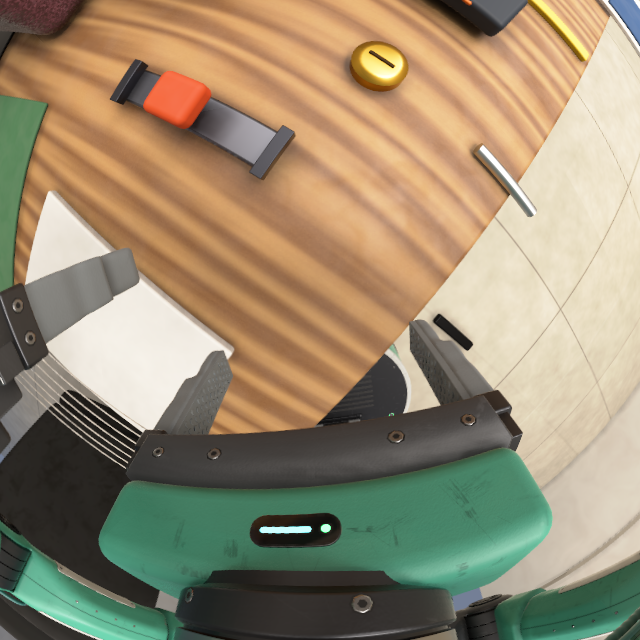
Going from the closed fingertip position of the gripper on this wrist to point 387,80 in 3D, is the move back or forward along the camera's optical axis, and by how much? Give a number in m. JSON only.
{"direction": "forward", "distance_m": 0.023}

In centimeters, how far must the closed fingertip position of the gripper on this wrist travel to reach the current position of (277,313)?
14.4

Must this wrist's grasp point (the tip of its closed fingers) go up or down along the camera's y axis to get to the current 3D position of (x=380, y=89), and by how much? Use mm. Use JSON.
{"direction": "up", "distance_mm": 239}

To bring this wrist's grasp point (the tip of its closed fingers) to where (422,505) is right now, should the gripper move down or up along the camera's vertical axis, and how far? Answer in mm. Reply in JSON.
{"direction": "down", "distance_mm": 20}

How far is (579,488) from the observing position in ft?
4.940

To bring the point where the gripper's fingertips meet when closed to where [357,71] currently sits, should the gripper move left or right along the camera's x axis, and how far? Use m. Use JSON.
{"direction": "right", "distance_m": 0.037}

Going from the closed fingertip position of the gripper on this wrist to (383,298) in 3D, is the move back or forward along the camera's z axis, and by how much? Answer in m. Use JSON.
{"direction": "forward", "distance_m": 0.129}

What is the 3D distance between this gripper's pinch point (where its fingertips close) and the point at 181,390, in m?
0.079

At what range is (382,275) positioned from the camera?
11.13 inches

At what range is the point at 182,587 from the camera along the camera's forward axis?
1.47 inches

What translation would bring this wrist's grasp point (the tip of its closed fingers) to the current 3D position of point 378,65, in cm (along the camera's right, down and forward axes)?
(5.6, -25.2, 1.4)

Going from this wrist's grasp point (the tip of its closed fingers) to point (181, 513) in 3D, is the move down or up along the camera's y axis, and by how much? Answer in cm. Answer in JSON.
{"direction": "down", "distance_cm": 2.8}

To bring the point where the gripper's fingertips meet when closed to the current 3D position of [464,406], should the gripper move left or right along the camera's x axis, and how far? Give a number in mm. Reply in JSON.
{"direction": "right", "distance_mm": 43}

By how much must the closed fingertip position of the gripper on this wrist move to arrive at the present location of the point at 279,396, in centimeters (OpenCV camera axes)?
(-4.9, 7.9, 17.9)

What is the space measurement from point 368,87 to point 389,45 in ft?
0.174

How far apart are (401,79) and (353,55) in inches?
2.00

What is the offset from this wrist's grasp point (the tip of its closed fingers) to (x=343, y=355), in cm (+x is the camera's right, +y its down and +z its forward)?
(2.9, 2.3, 15.6)

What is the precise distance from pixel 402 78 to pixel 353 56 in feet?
0.166

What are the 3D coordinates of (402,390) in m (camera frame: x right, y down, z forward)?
(0.293, 0.250, 0.944)

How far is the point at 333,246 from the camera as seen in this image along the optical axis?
0.271 metres
